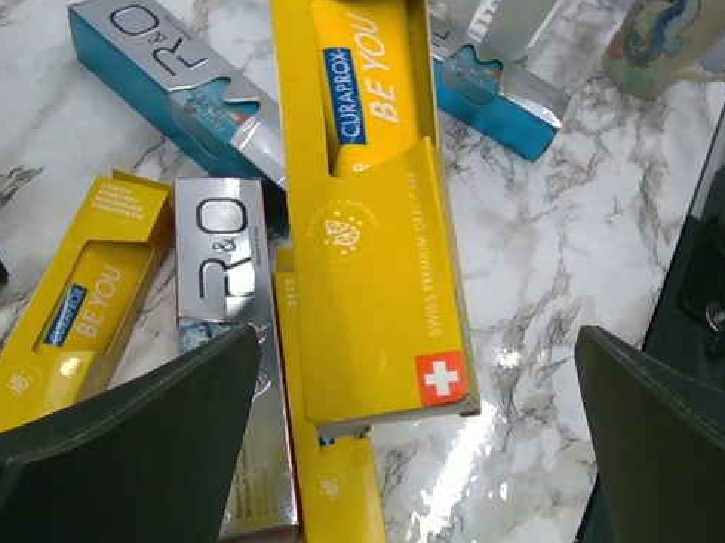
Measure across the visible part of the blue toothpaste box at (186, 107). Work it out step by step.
True span ≈ 6.0 cm
Edge pixels: (164, 133), (226, 61)
Apparent span = sqrt((226 - 164)^2 + (133 - 61)^2) = 95 px
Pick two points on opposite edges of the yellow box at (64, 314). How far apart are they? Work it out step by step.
True span ≈ 4.7 cm
Edge pixels: (33, 297), (124, 347)
Apparent span = sqrt((124 - 33)^2 + (347 - 297)^2) = 104 px
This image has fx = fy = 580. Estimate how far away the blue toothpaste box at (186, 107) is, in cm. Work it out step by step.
Depth = focal length * true span / apparent span = 580 * 6.0 / 95 = 36.6 cm
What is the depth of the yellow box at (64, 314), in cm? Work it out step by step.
Depth = focal length * true span / apparent span = 580 * 4.7 / 104 = 26.2 cm
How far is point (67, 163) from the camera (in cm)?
33.9
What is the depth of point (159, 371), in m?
0.111
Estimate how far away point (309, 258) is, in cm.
13.1
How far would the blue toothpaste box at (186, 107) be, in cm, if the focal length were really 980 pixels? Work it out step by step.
Depth = focal length * true span / apparent span = 980 * 6.0 / 95 = 61.9 cm
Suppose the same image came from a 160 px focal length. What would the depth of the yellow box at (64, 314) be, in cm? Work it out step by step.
Depth = focal length * true span / apparent span = 160 * 4.7 / 104 = 7.2 cm
